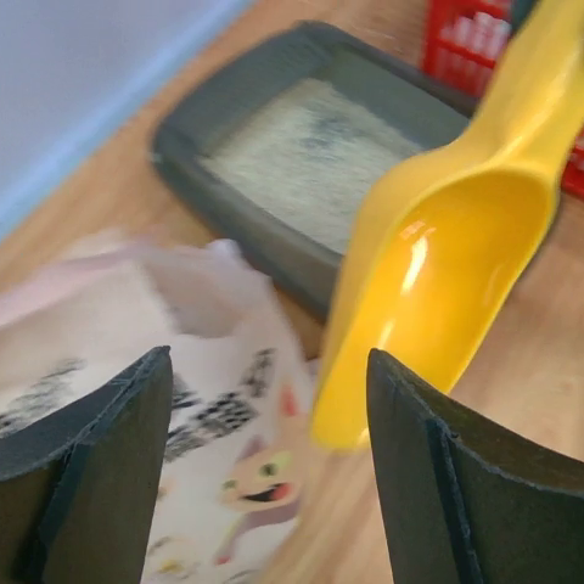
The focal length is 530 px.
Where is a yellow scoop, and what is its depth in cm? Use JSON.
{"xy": [455, 213], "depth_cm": 16.8}
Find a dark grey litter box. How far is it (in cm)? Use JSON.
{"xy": [372, 106], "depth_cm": 58.8}
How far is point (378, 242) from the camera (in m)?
0.159
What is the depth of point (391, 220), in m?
0.155
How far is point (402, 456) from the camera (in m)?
0.108
